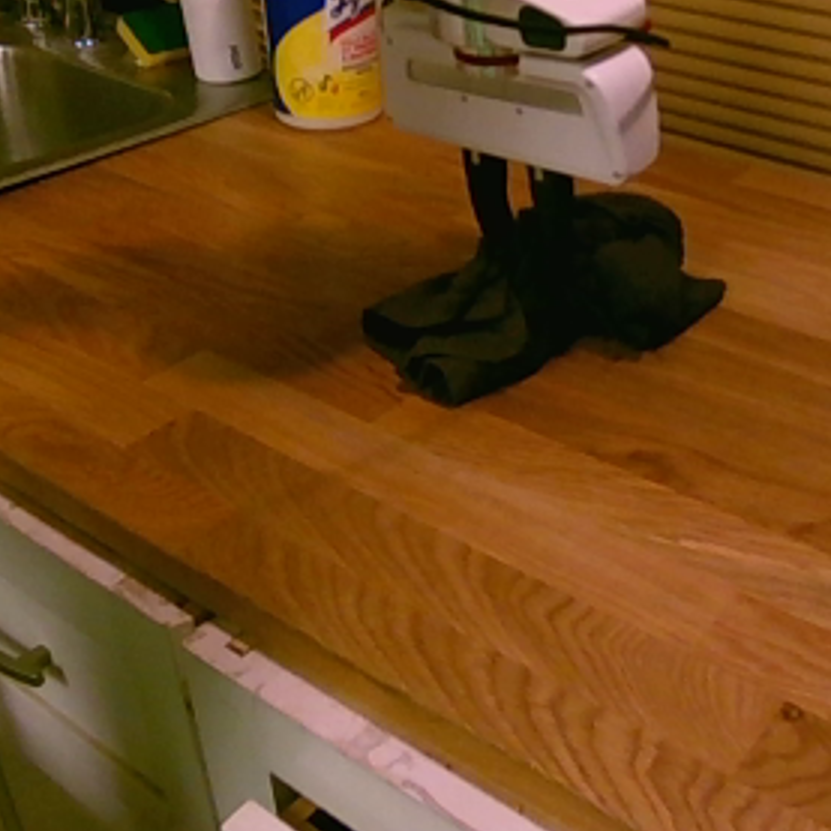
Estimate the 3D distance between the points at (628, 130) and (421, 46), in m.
0.16
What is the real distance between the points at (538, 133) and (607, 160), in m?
0.05
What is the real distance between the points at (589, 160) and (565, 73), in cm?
5.4
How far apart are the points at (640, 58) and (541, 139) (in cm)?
7.7
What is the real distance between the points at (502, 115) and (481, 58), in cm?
4.0
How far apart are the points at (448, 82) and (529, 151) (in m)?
0.07
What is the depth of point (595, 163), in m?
0.68
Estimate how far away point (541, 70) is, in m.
0.66
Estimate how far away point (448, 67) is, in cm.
72.6
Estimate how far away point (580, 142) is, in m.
0.68
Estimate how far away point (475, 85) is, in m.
0.72
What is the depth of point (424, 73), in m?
0.74
